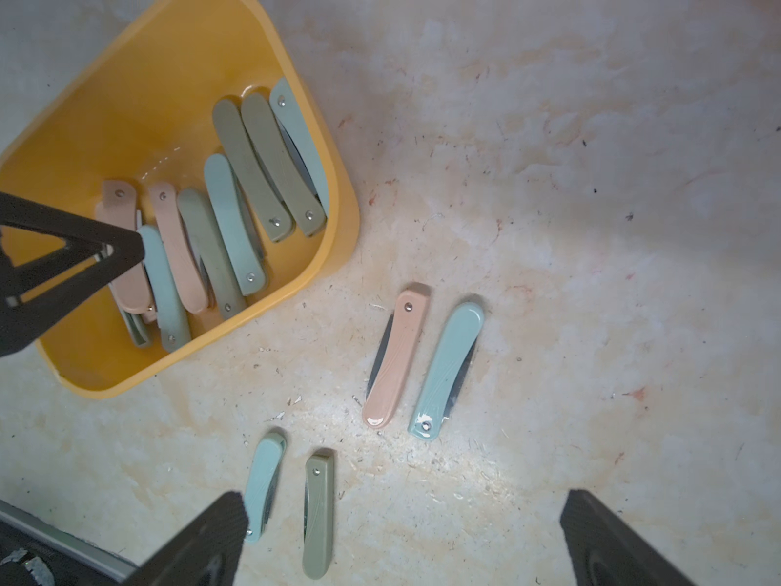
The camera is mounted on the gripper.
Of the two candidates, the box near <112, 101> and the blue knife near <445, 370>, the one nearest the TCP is the blue knife.
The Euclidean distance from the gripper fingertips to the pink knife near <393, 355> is fourteen centimetres.
